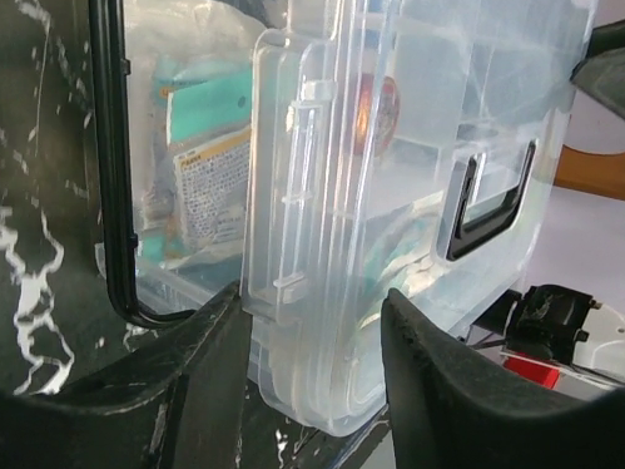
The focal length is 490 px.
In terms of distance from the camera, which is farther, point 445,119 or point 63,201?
point 63,201

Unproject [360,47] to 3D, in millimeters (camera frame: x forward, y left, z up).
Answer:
(117, -11, 45)

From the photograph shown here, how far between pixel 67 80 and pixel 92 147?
2.7 centimetres

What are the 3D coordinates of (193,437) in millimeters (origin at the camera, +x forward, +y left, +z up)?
(84, 20, -35)

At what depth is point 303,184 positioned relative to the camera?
12.4 centimetres

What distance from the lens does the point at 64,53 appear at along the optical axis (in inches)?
7.15

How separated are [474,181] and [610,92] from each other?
0.351 ft

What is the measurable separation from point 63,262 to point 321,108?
143 millimetres

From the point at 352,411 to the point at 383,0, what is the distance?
11.6 cm

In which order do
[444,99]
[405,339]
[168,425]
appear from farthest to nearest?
[444,99] > [405,339] > [168,425]

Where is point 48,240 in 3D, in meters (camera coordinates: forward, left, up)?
(0.197, 0.106, -0.002)

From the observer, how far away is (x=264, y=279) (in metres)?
0.133

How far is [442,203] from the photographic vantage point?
187mm

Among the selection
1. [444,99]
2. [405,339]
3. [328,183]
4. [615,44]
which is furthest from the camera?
[615,44]

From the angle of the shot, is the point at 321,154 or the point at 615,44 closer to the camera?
the point at 321,154

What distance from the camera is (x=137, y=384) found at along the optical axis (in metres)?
0.075

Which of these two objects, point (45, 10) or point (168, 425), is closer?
point (168, 425)

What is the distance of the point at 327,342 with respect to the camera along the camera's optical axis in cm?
13.9

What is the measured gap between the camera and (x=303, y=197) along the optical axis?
125 millimetres

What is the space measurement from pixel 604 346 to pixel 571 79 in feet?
1.311

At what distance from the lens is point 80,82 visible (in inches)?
7.44

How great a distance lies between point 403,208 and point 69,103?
0.436 feet

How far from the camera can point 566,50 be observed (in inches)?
9.55
